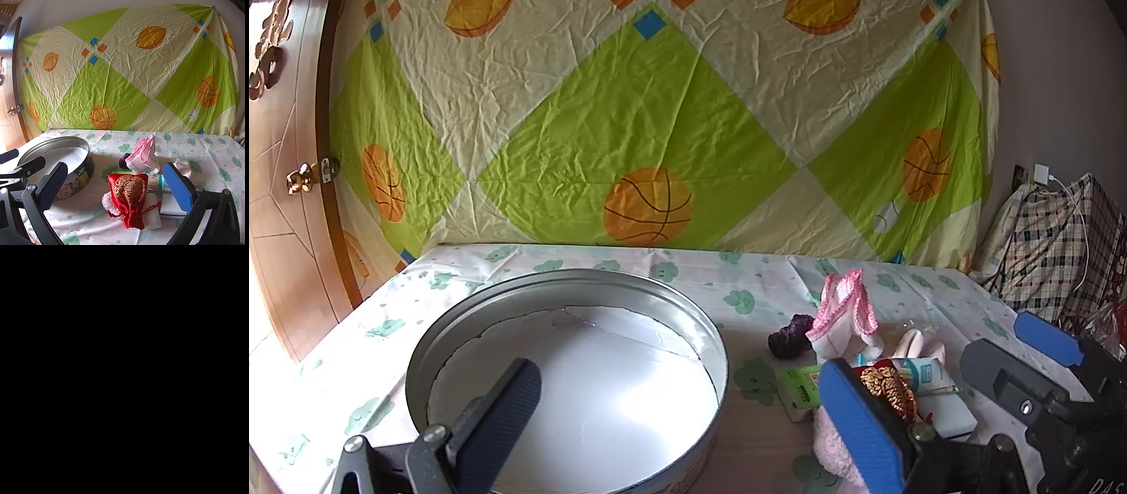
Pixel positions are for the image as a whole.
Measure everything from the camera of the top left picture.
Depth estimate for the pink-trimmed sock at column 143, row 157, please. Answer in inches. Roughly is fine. 11
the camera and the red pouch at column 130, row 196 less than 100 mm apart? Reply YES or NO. NO
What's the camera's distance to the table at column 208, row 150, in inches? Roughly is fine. 14
